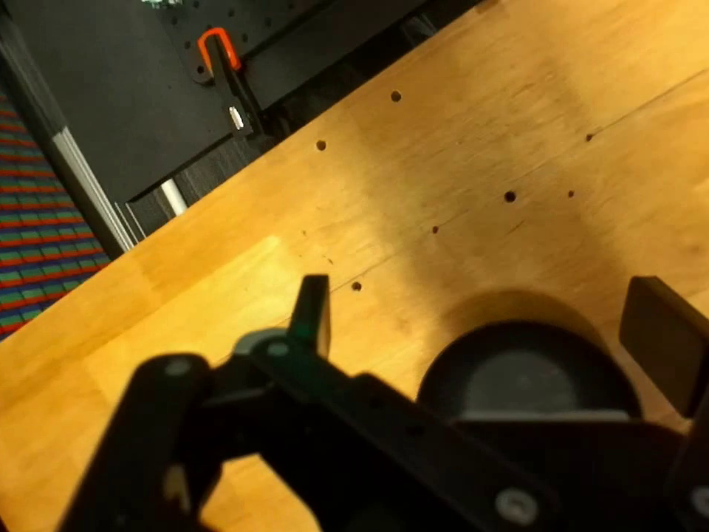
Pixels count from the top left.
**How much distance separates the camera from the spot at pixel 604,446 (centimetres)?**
8.7 cm

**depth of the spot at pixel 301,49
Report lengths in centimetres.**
51.5 cm

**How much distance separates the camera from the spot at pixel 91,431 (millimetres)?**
605 mm

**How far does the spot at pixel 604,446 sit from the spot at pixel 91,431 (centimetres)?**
63.0 cm

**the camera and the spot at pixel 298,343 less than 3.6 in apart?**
No

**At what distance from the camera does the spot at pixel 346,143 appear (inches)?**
19.8 in

